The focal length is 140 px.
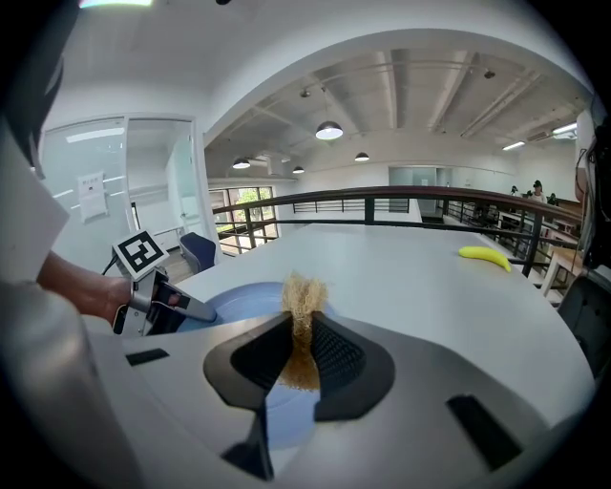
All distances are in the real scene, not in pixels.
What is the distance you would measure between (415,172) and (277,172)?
18.315ft

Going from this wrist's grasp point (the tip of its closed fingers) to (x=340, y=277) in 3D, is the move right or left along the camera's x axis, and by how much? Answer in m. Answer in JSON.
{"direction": "right", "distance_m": 0.101}

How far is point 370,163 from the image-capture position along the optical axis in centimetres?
527.6

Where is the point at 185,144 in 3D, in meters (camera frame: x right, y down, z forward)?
(-1.728, -1.415, 1.498)

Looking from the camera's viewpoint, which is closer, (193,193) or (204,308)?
(204,308)

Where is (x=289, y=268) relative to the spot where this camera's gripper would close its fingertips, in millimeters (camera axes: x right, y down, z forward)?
(-39, 31, 336)

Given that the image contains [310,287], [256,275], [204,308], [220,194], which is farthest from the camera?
[220,194]

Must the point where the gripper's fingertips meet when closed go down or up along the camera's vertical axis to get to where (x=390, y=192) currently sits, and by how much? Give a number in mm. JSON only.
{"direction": "up", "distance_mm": 358}

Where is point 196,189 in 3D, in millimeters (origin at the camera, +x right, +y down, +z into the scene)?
(-1559, -754, 1724)

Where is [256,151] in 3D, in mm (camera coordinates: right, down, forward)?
(-1879, -3532, 4933)

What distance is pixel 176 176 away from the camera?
67.73 inches

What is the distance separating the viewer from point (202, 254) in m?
1.08

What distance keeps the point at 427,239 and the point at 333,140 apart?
6.41 m

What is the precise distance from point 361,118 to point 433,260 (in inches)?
226.30

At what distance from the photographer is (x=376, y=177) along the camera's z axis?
5.41 meters

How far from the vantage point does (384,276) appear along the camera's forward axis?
13.53 inches

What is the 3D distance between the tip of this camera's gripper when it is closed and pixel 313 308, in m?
0.01

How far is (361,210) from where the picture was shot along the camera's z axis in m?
6.04

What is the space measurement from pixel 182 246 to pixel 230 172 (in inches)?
200.81

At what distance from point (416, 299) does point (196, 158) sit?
2575mm

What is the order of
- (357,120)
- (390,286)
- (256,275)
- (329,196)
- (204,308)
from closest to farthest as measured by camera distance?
(204,308), (390,286), (256,275), (329,196), (357,120)

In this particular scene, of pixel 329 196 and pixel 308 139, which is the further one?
pixel 308 139

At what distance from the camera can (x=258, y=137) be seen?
4368 millimetres

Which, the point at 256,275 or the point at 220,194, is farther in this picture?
the point at 220,194

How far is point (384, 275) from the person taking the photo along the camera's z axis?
346mm

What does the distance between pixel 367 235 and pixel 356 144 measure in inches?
246.79

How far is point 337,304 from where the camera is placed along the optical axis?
27.5 cm
